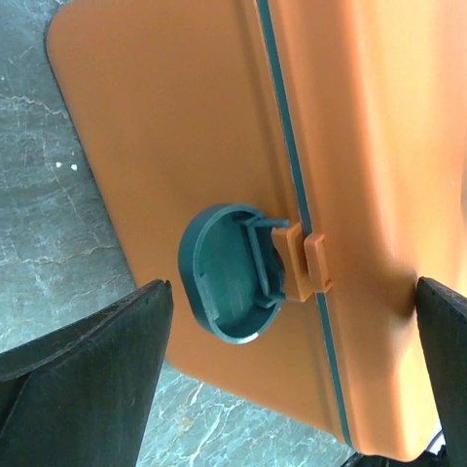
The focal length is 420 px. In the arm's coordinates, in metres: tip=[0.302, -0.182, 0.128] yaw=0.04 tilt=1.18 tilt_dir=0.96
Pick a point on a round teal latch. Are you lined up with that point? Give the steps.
Round teal latch: at (229, 258)
Spot straight below the gripper: (292, 287)
Offset right in the picture ≈ -0.018 m
Offset up in the picture ≈ 0.012 m
Picture right, in the arm's axes = (cos(yaw), sin(yaw)) = (cos(0.04), sin(0.04)) = (0.999, 0.040)
Picture up, in the arm's axes = (-sin(yaw), cos(yaw)) = (-0.040, 0.999)
Move = offset right × picture right + offset up × picture up = -0.018 × (0.999, 0.040) + 0.012 × (-0.040, 0.999) = (-0.018, 0.011) m
New position = tip + move = (0.302, -0.182) + (-0.018, 0.011) = (0.284, -0.171) m
Length of the move = √((-0.018)² + 0.011²) = 0.021 m
Lined up (within 0.02 m)? 0.021 ≥ 0.02, so no
